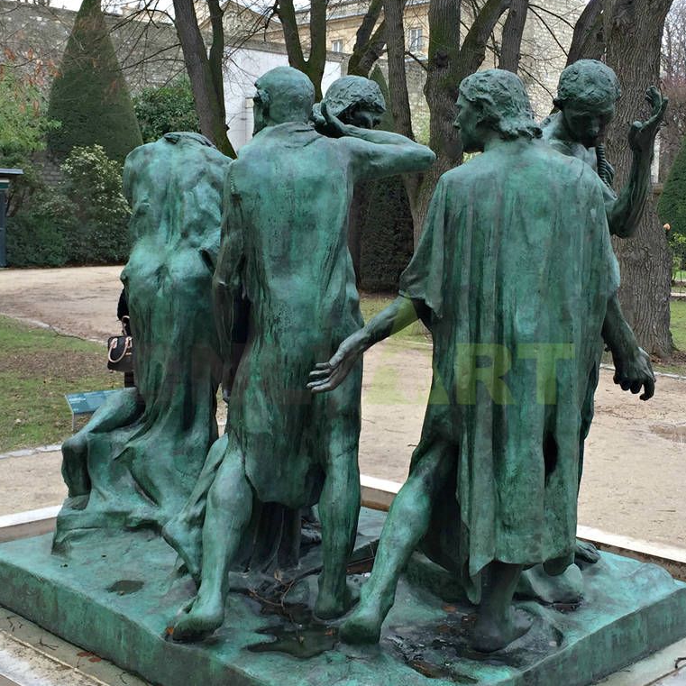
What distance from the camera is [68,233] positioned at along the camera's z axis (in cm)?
2598

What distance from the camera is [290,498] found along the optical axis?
3.74 metres

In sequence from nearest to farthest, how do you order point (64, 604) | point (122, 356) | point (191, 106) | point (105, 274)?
point (64, 604) → point (122, 356) → point (105, 274) → point (191, 106)

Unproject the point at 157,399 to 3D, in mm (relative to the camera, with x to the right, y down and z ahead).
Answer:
(-770, 236, 4587)

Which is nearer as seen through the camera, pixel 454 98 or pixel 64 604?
pixel 64 604

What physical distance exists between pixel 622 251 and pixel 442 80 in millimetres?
3214

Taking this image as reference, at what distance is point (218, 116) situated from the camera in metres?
14.7

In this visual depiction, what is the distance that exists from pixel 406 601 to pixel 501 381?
3.14 ft

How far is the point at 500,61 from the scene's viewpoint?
14977 mm

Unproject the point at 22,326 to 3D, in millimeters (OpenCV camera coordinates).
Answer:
(-4654, -236, 16092)

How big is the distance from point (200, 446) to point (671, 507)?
11.7 ft

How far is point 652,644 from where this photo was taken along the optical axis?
389cm

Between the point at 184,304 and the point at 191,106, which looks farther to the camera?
the point at 191,106

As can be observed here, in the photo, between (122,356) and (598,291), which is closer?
(598,291)

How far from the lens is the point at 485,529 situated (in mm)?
3319

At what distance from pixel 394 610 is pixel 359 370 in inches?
33.0

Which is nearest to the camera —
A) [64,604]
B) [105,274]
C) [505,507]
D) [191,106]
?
[505,507]

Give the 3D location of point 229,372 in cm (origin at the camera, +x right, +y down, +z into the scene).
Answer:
(-40, 11, 393)

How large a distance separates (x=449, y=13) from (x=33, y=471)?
9322mm

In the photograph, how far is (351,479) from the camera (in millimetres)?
3639

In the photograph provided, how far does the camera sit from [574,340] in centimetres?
340

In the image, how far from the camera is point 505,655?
135 inches

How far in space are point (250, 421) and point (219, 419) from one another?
5.98m
